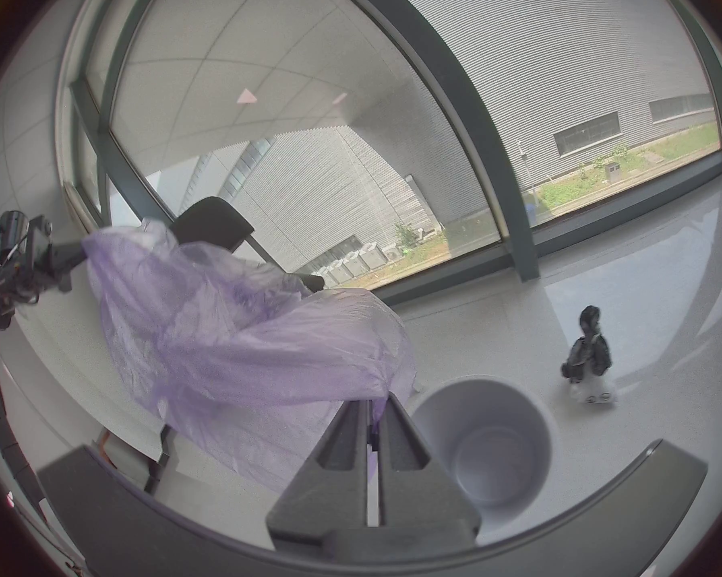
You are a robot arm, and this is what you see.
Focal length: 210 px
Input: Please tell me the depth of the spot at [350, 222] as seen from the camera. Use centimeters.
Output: Close to 75cm.
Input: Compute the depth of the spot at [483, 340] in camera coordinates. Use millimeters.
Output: I'd estimate 521mm.
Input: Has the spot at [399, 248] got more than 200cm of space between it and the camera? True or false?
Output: False
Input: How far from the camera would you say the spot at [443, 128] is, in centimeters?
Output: That's 46cm.
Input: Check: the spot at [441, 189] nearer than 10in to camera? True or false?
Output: False
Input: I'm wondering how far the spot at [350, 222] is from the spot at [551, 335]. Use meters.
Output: Close to 0.72m.
